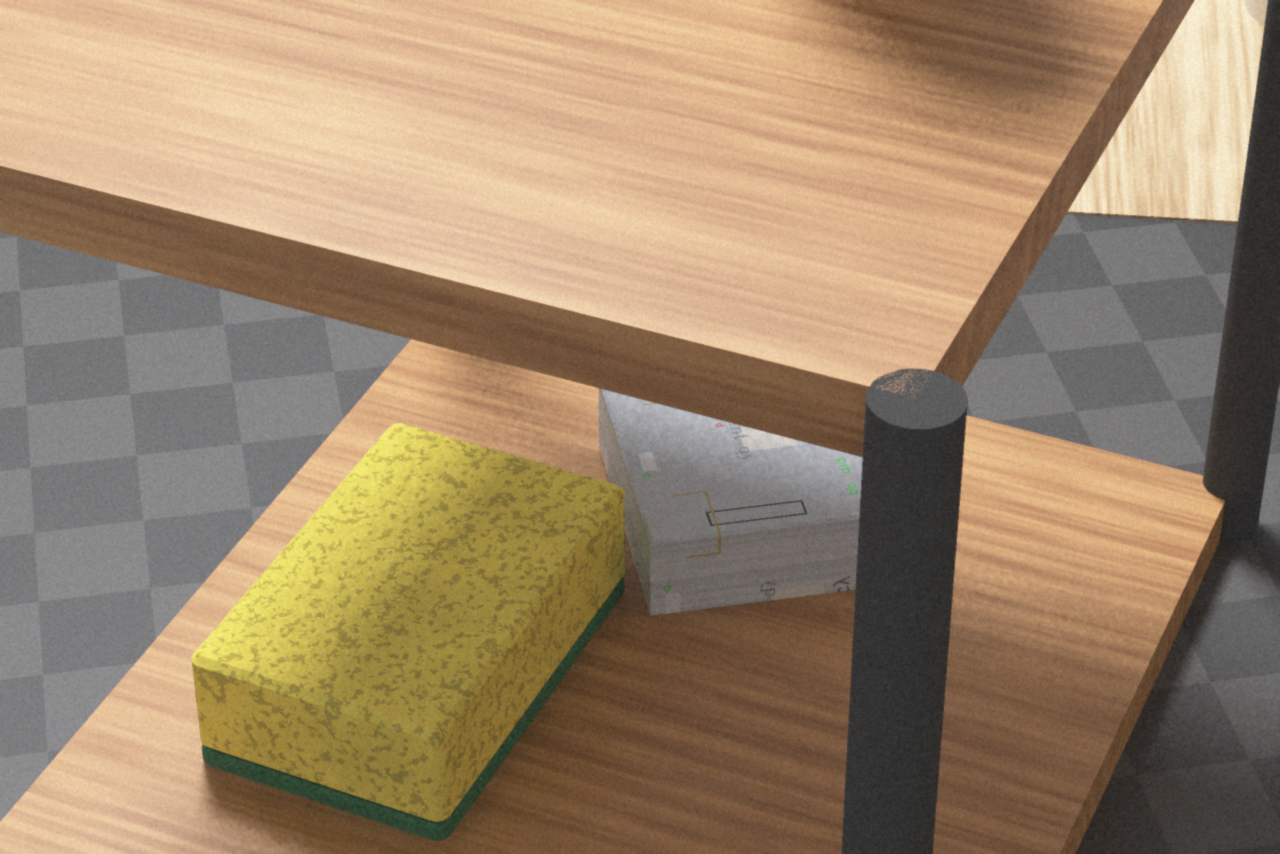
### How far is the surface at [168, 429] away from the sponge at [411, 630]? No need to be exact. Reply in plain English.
~19 cm

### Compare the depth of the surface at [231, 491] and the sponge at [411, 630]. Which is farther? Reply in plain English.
The farther one is the surface at [231, 491].

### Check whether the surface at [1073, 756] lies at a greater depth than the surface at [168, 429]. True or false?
false

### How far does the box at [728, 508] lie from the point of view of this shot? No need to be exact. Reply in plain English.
Close to 89 cm.

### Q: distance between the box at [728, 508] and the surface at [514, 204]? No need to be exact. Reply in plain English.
Roughly 29 cm.

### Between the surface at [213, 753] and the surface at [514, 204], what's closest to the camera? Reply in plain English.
The surface at [514, 204] is closer to the camera.

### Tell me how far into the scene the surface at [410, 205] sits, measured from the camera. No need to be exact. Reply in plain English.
It's 61 cm away.

